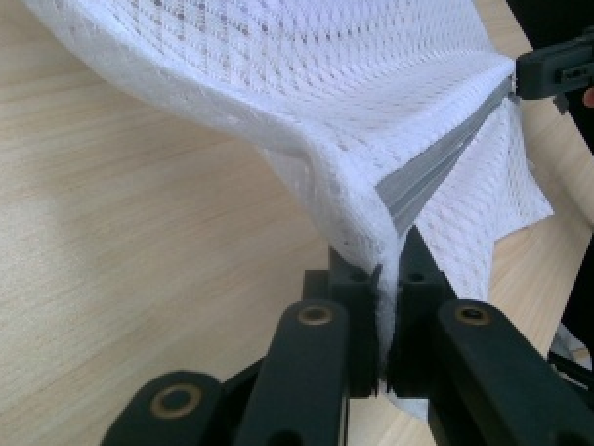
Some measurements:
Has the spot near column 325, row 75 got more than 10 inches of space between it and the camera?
no
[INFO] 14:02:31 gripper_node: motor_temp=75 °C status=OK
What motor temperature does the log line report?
The log line reports a motor temperature of 75 °C.
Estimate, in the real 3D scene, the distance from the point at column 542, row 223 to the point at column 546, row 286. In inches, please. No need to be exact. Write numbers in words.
two inches
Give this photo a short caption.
Gripper pinching fabric over a table
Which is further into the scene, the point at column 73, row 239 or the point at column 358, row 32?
the point at column 358, row 32
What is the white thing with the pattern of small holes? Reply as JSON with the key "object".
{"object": "cloth"}
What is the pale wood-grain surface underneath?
The pale wood-grain surface is under the white fabric and your gripper.
